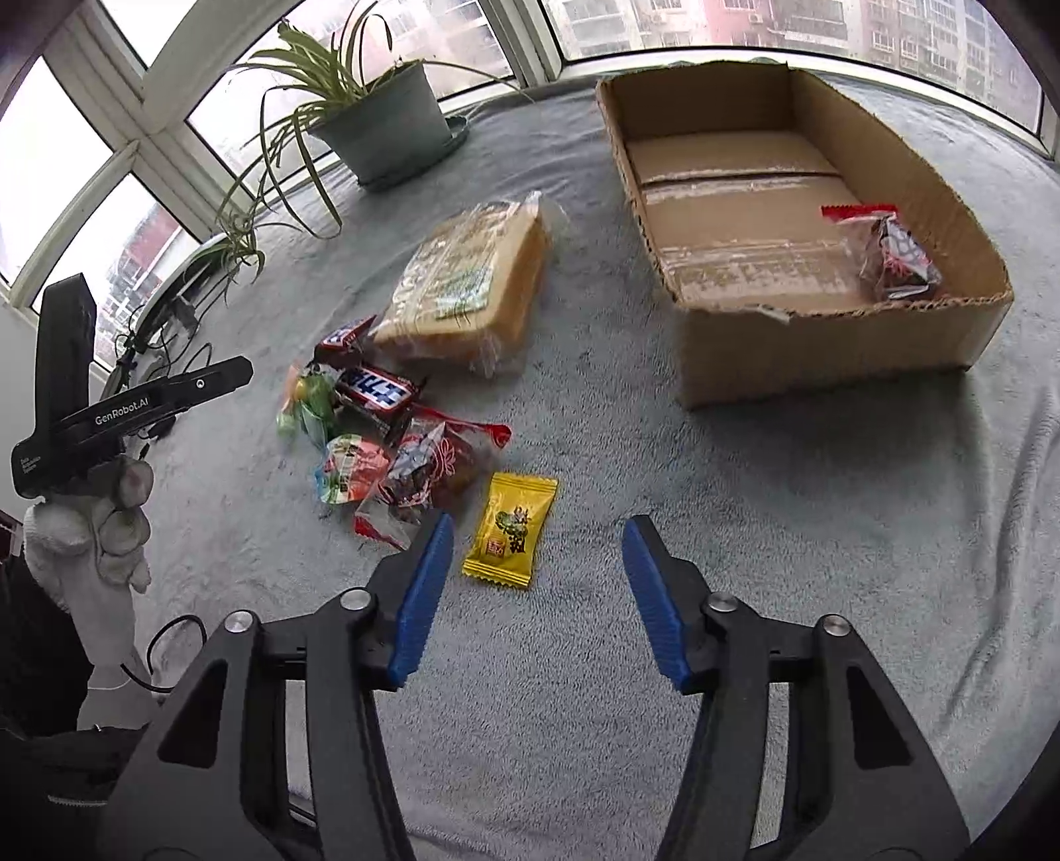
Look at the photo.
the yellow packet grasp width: 24mm
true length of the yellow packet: 47mm
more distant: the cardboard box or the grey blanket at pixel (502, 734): The cardboard box
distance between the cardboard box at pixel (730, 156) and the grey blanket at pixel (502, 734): 361mm
